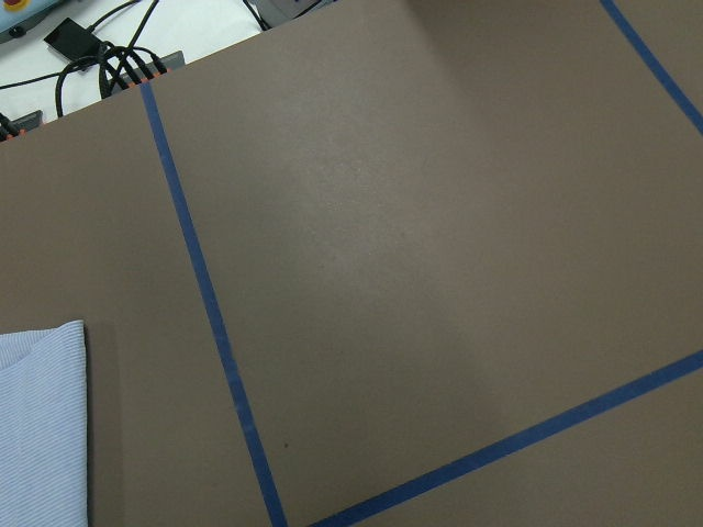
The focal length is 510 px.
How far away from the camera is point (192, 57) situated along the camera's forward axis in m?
0.594

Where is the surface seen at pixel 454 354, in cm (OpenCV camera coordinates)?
(7.1, 6.5, 35.6)

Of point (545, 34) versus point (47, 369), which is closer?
point (47, 369)

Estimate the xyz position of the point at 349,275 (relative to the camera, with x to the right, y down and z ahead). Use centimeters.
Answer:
(-0.2, 1.0, 38.4)

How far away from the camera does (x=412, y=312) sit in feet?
1.211

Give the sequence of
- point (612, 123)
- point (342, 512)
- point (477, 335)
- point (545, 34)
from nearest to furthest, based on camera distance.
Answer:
point (342, 512), point (477, 335), point (612, 123), point (545, 34)

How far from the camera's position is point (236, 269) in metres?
0.395

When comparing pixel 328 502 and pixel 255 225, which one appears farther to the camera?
pixel 255 225

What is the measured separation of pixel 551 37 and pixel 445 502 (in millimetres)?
378

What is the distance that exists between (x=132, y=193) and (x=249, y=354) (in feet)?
0.576

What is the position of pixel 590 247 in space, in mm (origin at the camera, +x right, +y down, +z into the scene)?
(173, -10, 370)

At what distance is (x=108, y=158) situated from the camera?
1.450 ft

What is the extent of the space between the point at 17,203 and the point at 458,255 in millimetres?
377

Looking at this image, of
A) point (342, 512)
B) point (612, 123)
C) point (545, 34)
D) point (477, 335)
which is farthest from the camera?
point (545, 34)

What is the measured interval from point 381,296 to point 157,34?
1.516 ft

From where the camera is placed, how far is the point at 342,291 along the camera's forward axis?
0.380m

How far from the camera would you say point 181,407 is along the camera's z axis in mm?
365

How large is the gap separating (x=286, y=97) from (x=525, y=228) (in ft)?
0.756

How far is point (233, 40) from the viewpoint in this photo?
0.596m

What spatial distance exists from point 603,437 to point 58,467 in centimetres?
36.6

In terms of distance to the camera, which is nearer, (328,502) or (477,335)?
(328,502)

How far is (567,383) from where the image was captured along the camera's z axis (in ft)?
1.122

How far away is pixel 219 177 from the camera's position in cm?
42.4
